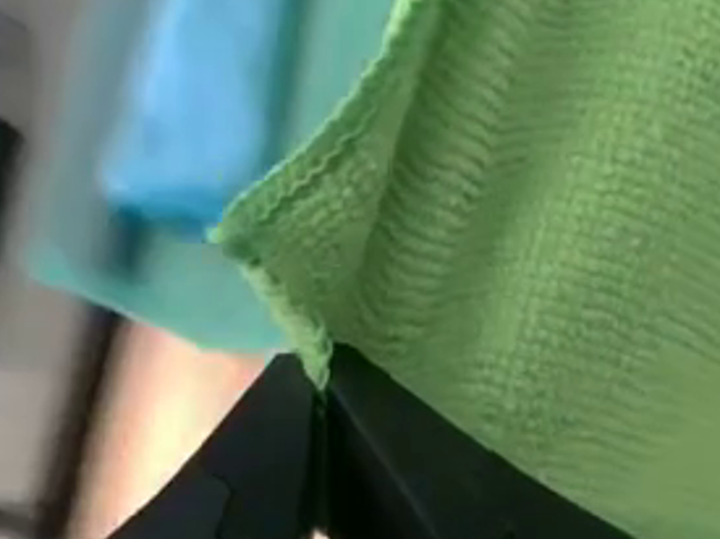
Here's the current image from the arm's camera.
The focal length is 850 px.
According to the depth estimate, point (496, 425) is 5.2 inches from the camera.
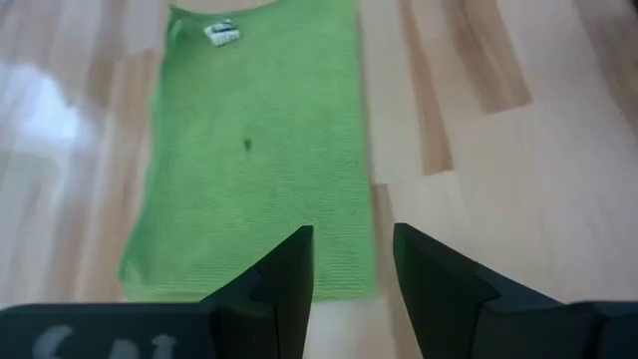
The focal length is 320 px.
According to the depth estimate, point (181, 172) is 9.1 inches from the camera.
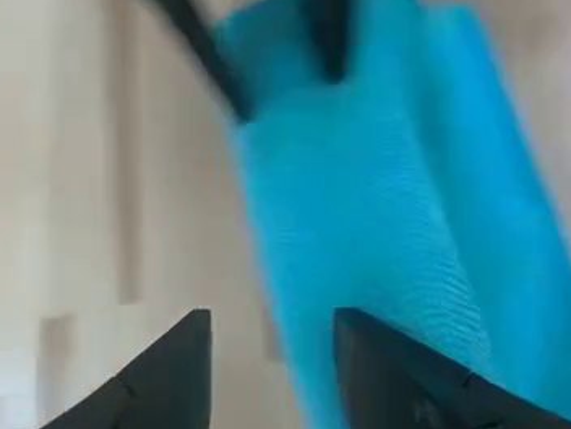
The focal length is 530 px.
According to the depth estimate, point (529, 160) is 5.9 inches from the camera.
